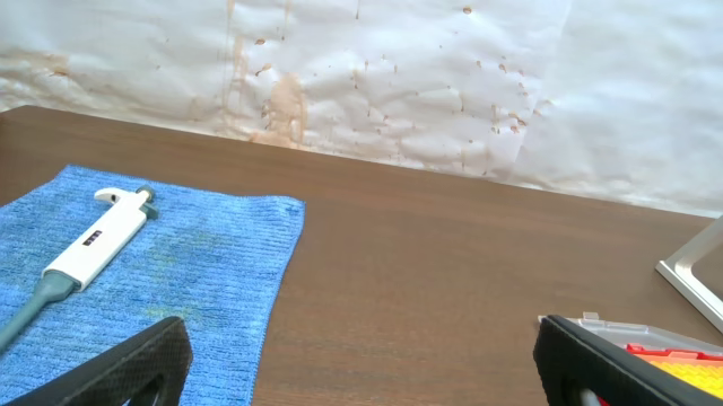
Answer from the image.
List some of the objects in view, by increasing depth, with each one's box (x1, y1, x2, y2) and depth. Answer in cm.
yellow pipette tip rack: [627, 344, 723, 399]; 25.7 cm
white pipette: [0, 186, 158, 353]; 30.4 cm
blue towel: [0, 166, 305, 405]; 35.6 cm
white metal stand: [655, 217, 723, 333]; 45.2 cm

